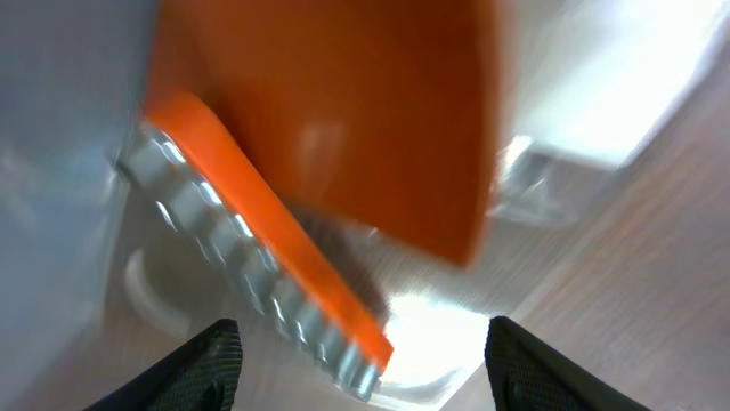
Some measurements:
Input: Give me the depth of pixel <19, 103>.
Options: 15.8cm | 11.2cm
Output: 11.2cm
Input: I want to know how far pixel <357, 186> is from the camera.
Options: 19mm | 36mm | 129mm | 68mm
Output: 129mm
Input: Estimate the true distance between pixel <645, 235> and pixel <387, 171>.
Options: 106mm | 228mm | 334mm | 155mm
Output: 106mm
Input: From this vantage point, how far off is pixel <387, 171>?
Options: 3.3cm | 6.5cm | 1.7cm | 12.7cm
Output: 12.7cm
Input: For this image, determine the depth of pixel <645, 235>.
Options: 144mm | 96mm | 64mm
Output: 144mm
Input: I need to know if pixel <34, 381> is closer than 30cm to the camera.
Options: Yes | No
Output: Yes
